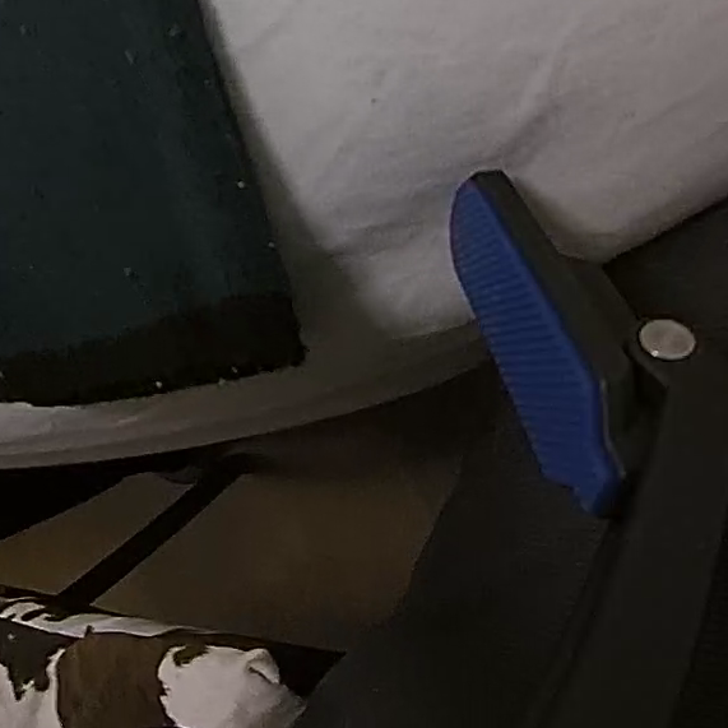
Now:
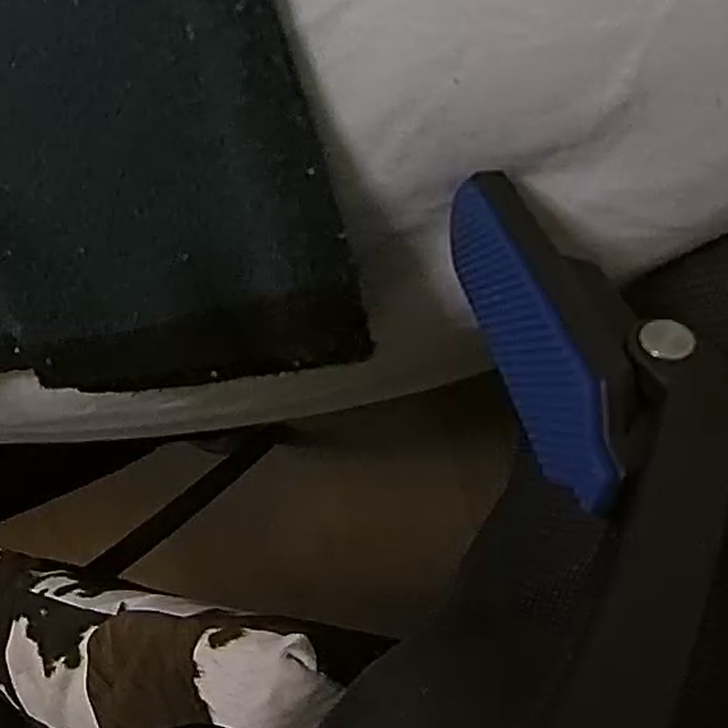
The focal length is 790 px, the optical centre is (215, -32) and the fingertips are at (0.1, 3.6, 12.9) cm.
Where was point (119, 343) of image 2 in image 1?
[69, 356]
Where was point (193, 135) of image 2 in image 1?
[134, 155]
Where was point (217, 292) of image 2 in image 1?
[160, 303]
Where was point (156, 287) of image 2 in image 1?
[103, 300]
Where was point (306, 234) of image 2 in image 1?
[240, 245]
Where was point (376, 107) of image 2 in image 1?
[303, 127]
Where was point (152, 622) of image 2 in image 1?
[118, 643]
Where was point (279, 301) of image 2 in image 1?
[217, 309]
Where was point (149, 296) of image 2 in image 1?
[97, 309]
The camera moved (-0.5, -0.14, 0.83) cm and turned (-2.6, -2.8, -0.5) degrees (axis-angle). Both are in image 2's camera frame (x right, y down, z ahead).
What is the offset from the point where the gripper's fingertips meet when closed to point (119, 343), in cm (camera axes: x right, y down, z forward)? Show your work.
Same point in image 1: (69, 356)
Lens distortion: too large to triangulate
Estimated depth ~ 15.3 cm
Right of the camera ~ -2.0 cm
Down from the camera ~ 7.9 cm
Offset = (right, down, depth) - fingertips = (-2.0, 7.9, 15.3) - (0.1, 3.6, 12.9) = (-2.1, 4.3, 2.4) cm
Would closing now pinch that exact spot? no
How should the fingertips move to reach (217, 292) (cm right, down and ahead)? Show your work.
Same point in image 1: (160, 303)
Lens distortion: too large to triangulate
Estimated depth ~ 13.8 cm
Right of the camera ~ 0.0 cm
Down from the camera ~ 6.0 cm
Offset = (right, down, depth) - fingertips = (0.0, 6.0, 13.8) - (0.1, 3.6, 12.9) = (-0.1, 2.4, 0.9) cm
Would closing now pinch that exact spot? no
